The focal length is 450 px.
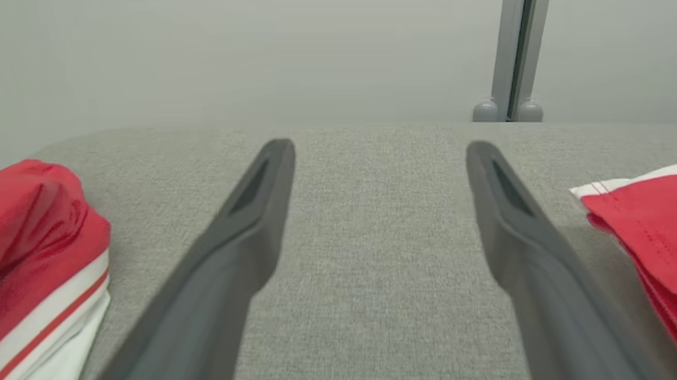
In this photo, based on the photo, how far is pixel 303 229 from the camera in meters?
0.290

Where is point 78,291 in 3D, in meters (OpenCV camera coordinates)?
(-0.126, 0.049, 0.243)

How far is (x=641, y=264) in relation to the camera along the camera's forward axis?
18.2 centimetres

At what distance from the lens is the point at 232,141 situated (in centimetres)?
40.3

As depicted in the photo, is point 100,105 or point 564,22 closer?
point 564,22

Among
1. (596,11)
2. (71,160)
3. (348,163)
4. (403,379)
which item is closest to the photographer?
(403,379)

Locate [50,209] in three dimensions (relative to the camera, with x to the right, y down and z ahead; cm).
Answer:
(-14.2, 0.9, 24.1)

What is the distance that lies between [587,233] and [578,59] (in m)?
0.474

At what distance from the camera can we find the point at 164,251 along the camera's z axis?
0.288 metres

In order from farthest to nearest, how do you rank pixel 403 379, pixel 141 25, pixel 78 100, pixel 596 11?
1. pixel 78 100
2. pixel 141 25
3. pixel 596 11
4. pixel 403 379

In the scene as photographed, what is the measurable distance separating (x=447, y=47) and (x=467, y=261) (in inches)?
18.40

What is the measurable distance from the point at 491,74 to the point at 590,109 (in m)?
0.174

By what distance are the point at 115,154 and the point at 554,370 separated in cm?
41.1

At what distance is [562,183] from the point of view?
0.997 feet

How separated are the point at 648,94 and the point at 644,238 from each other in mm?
590

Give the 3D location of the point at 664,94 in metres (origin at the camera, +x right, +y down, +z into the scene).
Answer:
(0.506, -0.144, 0.632)

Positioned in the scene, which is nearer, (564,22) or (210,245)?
(210,245)

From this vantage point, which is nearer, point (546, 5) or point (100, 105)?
point (546, 5)

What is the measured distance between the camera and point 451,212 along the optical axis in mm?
288

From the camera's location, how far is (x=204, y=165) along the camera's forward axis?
1.212ft

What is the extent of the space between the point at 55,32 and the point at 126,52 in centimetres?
11.1

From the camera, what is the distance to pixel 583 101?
2.168ft

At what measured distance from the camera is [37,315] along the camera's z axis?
230mm
